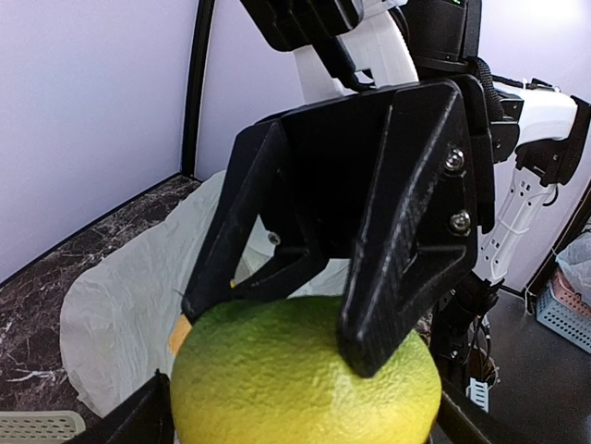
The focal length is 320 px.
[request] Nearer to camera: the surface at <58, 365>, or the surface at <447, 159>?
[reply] surface at <447, 159>
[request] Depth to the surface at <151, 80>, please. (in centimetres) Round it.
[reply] 63
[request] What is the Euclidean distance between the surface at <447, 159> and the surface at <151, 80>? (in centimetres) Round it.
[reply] 73
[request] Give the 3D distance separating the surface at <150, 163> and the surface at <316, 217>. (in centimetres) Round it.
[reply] 72
